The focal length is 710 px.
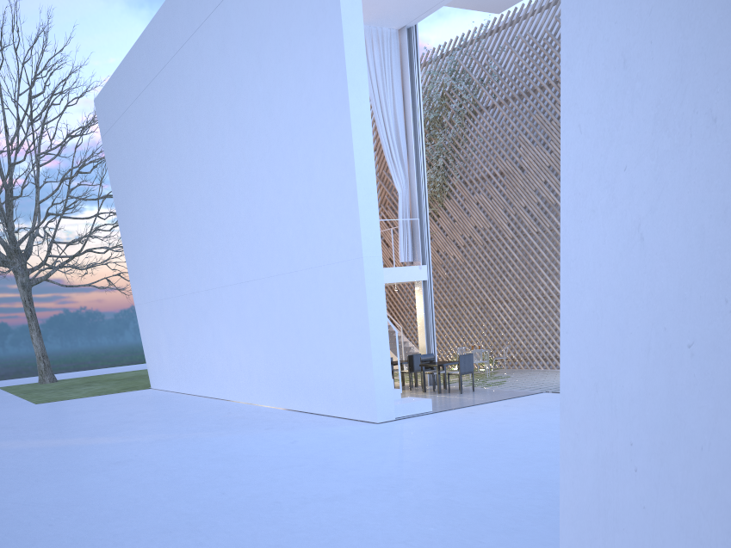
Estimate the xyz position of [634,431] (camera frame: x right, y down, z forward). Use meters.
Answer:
(0.64, 0.34, 1.68)

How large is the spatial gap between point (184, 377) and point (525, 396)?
582 centimetres

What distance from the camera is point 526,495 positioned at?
3584 millimetres

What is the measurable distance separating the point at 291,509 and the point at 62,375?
1883cm

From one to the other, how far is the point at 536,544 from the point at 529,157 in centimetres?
789

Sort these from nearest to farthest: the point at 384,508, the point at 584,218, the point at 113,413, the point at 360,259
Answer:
1. the point at 584,218
2. the point at 384,508
3. the point at 360,259
4. the point at 113,413

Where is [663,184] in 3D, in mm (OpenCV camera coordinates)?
(615, -170, 1656)

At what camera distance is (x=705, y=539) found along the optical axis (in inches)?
58.7

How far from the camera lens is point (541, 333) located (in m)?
9.95

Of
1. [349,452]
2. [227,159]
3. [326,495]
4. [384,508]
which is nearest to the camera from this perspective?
[384,508]

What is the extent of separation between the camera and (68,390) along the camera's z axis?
47.1 ft

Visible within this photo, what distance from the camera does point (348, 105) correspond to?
660cm

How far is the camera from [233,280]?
357 inches

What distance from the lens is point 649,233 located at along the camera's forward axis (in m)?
1.68

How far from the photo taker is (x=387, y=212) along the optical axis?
40.8ft

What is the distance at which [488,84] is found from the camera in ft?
35.2

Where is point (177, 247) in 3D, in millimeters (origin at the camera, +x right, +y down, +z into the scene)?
(-2536, -310, 10643)

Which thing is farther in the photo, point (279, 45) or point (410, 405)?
point (279, 45)

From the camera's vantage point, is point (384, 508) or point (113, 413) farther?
point (113, 413)

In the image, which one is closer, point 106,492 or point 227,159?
point 106,492

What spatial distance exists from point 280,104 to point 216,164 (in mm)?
1752

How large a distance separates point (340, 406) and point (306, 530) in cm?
375

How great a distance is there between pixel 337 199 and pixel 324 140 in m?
0.48
